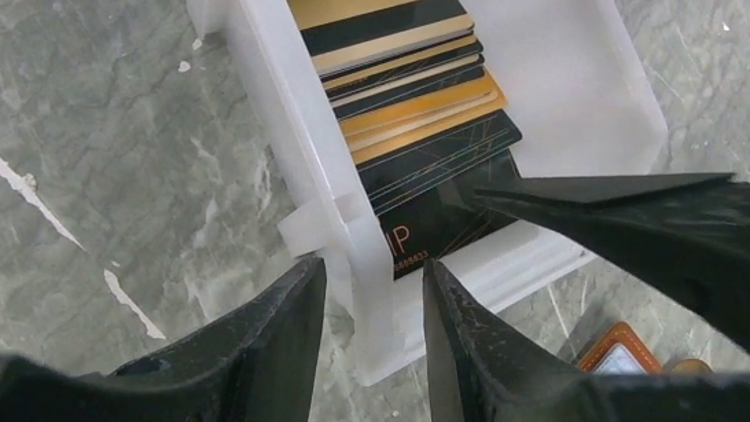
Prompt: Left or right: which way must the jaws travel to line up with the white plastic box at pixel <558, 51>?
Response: right

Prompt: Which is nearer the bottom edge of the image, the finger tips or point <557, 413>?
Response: point <557, 413>

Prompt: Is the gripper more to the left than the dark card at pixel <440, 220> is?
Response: yep

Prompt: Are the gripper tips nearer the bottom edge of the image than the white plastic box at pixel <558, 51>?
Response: yep

